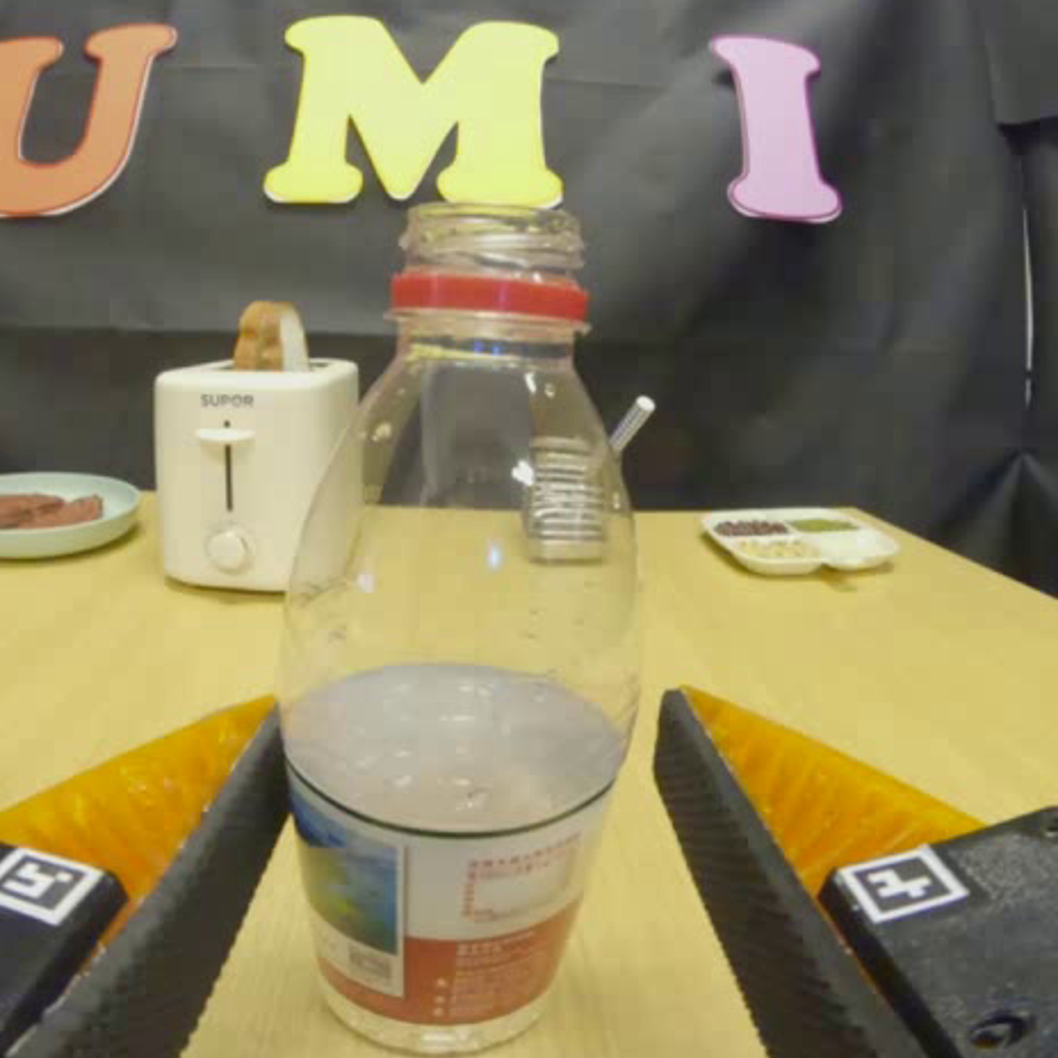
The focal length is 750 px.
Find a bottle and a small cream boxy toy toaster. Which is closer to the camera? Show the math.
Bottle: pixel (461, 600), depth ≈ 10.7 cm
Small cream boxy toy toaster: pixel (247, 422), depth ≈ 44.5 cm
Compare the depths: 10.7 < 44.5
Closer to the camera: bottle
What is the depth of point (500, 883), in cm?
10.3
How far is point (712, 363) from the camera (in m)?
0.844
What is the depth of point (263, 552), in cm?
45.8
